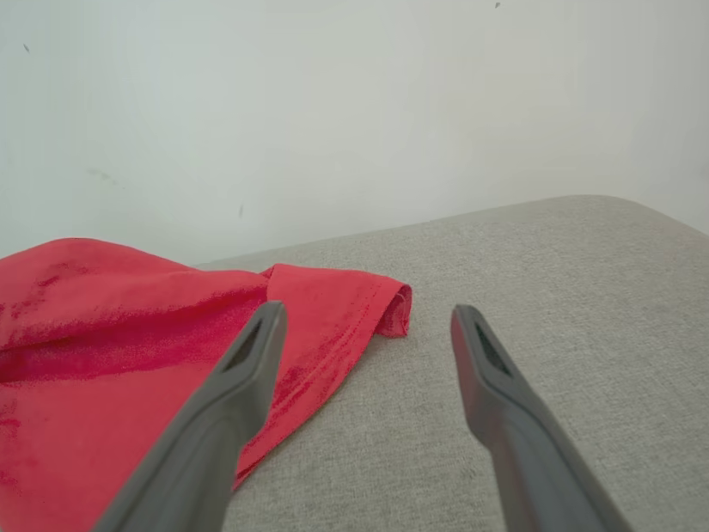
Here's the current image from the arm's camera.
depth reading for the spot at pixel (39,465)	8.3 inches
farther target (the spot at pixel (42,290), the spot at pixel (20,522))	the spot at pixel (42,290)
the spot at pixel (14,203) z-depth	21.8 inches
the spot at pixel (533,231) / the spot at pixel (42,290) distance	14.6 inches
estimated depth of the spot at pixel (533,231)	14.6 inches
camera range to the spot at pixel (578,130)	22.0 inches
